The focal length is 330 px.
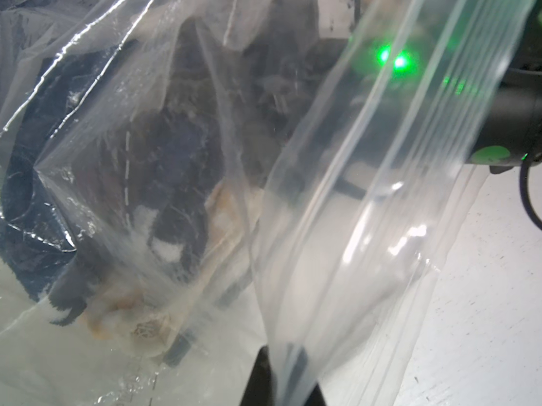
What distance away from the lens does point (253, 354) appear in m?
0.262

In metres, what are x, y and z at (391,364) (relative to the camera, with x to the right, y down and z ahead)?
(0.096, 0.119, 0.264)

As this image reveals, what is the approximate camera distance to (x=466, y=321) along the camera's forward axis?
282mm

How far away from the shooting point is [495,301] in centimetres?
29.0

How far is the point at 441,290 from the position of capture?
28.9 centimetres

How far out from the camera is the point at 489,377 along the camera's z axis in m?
0.270

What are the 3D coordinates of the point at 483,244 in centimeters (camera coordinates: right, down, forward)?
(20.4, 3.7, 30.6)

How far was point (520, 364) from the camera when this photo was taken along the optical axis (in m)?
0.275

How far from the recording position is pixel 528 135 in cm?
13.9

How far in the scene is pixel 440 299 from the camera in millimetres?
287

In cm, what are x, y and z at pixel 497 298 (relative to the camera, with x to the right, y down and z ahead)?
(20.4, 8.0, 29.1)

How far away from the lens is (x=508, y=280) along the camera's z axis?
11.69 inches
